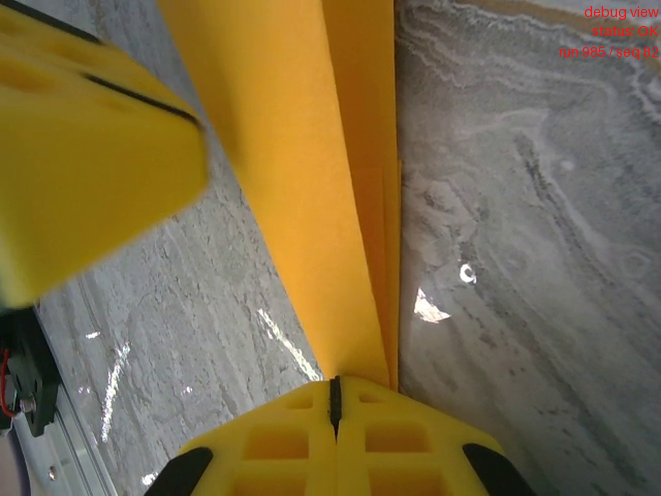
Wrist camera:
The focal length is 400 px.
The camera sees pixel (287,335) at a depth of 11 cm.
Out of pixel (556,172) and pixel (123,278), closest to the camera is pixel (556,172).
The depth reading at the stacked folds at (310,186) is 8 cm.
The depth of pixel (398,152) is 8 cm.
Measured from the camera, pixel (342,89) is 7 cm away.
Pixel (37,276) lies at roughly 7 cm from the camera.
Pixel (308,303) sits 9 cm from the camera.
